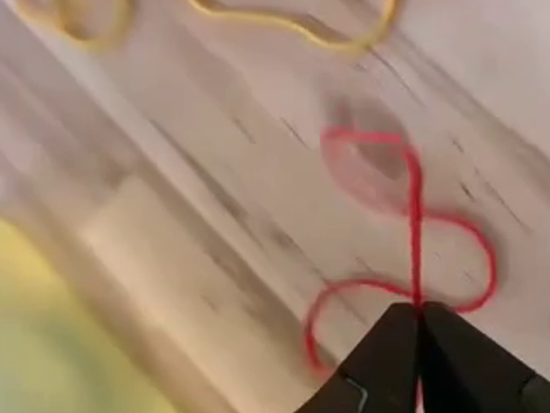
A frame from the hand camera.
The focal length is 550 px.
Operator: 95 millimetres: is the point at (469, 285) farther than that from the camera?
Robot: yes
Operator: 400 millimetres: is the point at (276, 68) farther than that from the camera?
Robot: no
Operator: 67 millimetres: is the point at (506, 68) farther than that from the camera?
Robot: yes
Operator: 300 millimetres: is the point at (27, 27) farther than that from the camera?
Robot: no
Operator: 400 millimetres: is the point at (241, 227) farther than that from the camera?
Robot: no
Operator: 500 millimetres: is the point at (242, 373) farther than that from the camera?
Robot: no
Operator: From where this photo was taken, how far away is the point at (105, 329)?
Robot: 226 millimetres
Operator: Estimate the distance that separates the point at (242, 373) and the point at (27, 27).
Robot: 154 millimetres
